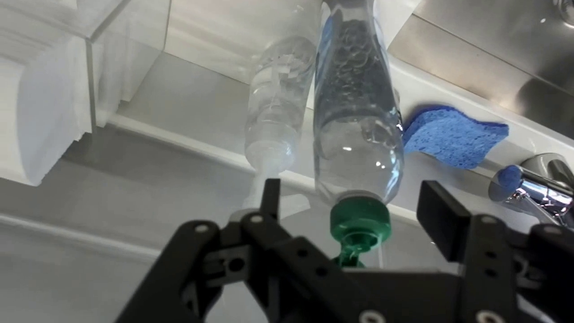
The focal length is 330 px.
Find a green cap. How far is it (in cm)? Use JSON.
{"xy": [360, 218], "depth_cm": 15.9}
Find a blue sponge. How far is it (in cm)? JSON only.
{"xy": [454, 136], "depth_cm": 38.4}
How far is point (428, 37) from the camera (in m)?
0.494
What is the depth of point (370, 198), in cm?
17.0
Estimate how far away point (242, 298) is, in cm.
25.6
